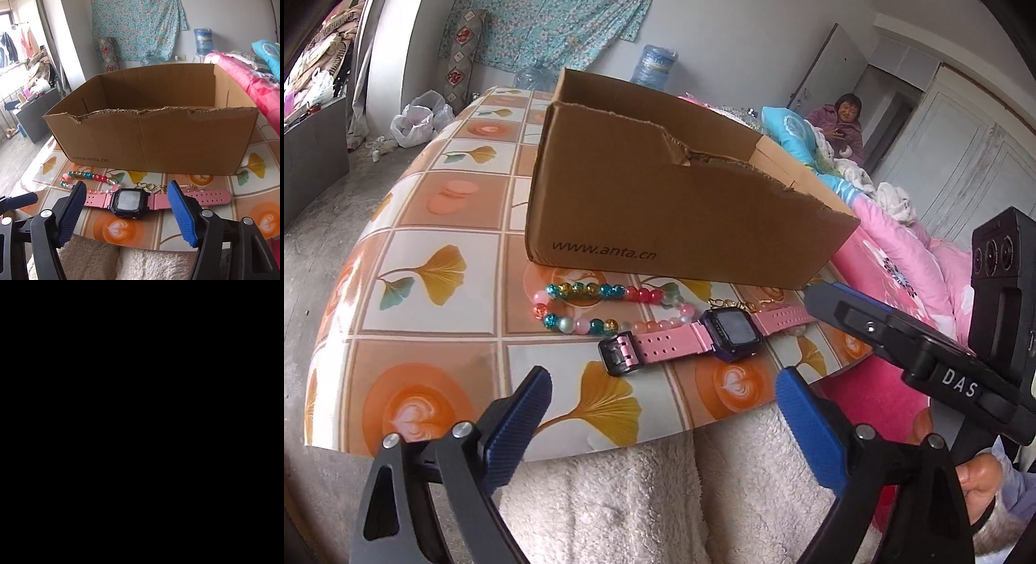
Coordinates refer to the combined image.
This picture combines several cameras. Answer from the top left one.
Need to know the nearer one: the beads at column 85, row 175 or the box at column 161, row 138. box
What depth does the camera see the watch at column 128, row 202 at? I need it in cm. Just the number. 16.5
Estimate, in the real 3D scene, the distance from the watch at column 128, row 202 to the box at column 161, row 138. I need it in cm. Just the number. 8.4
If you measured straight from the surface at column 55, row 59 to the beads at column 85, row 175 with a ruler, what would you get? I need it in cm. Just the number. 195.1
